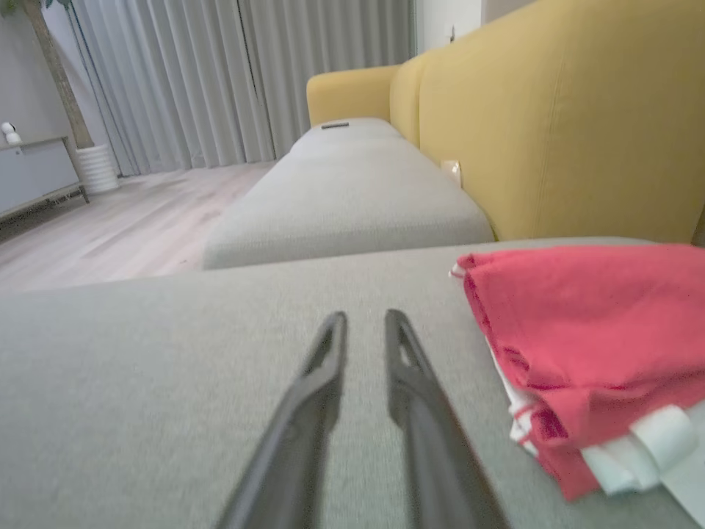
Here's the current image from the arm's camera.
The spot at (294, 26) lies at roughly 3.37 m from the camera.
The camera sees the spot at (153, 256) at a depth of 1.61 m.
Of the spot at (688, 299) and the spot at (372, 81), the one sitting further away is the spot at (372, 81).
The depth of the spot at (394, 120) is 2.32 m.
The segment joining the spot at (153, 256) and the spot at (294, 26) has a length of 2.75 m.
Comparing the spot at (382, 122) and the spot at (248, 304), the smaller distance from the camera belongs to the spot at (248, 304).
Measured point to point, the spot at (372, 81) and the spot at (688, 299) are 2.82 m apart.
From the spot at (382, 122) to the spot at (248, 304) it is 2.17 m.
